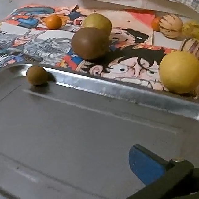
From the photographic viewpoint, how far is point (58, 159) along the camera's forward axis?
0.690ft

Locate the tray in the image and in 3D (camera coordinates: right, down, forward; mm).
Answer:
[114,92], at (19, -9, 288)

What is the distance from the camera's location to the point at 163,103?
269 mm

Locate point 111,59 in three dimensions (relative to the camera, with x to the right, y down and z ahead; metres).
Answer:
(0.020, -0.064, 0.372)

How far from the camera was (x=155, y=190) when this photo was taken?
71mm

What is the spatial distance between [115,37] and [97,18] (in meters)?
0.067

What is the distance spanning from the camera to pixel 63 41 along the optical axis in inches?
16.49

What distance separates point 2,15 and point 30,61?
0.428 m

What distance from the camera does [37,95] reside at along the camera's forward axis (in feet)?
0.942

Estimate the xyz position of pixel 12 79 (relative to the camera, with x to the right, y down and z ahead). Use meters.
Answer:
(-0.125, -0.028, 0.314)

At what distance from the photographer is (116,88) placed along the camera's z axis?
0.288 m

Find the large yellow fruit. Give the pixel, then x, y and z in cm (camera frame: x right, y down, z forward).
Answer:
[181, 72], at (10.5, -3.3, 27.8)

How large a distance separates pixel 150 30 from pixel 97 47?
0.669 ft

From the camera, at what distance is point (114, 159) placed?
8.35 inches

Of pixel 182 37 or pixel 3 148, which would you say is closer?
pixel 3 148

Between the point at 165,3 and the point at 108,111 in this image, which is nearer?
the point at 108,111

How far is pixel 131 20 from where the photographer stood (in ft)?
1.714

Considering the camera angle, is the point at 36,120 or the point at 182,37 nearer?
the point at 36,120

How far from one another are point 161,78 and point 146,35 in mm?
194
